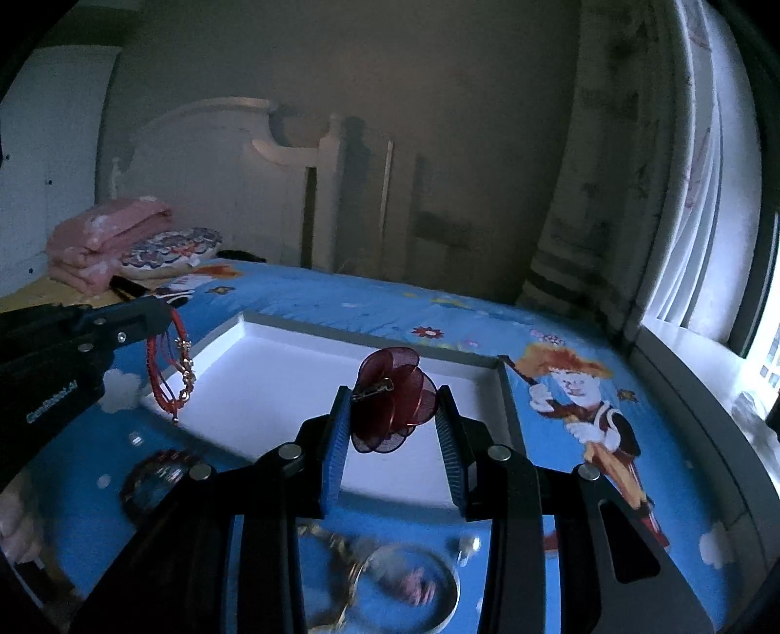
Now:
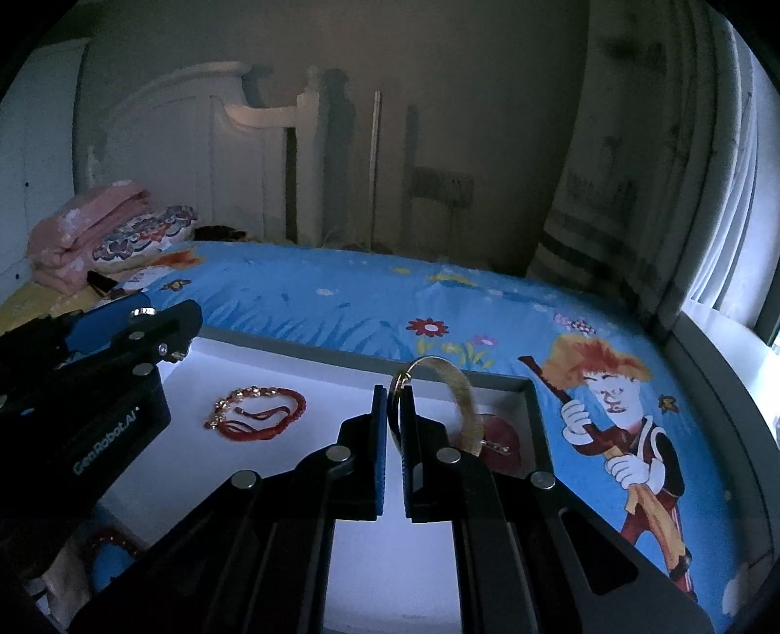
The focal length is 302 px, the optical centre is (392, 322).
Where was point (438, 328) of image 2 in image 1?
[435, 333]
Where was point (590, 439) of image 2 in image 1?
[552, 409]
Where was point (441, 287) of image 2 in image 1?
[440, 307]
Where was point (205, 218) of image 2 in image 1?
[228, 243]
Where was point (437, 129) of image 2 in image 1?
[440, 178]
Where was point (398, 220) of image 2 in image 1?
[403, 258]
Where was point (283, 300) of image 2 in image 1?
[316, 308]
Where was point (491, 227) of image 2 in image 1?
[485, 267]
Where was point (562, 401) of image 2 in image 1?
[530, 384]
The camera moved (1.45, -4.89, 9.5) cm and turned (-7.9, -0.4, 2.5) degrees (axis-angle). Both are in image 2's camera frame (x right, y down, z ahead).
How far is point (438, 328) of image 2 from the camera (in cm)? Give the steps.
In image 1: (435, 333)
Lens distortion: small
Without the rotation = (435, 333) rotated by (7.9, 0.4, -2.5) degrees = (437, 289)
Disparity in y = 289 − 328 = -39 px
Pixels from centre = 289 − 322 = -33 px
Depth = (focal length × move down − pixels from centre × move ahead) ÷ disparity = (302 × (-4.89) − (-33) × 9.5) ÷ (-39) = (-1476.78 − (-313.5)) ÷ (-39) = -1163.28 ÷ (-39) = 29.8 cm
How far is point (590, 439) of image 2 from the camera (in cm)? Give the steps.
In image 1: (552, 409)
Lens distortion: too large to triangulate
Depth ≈ 19.0 cm
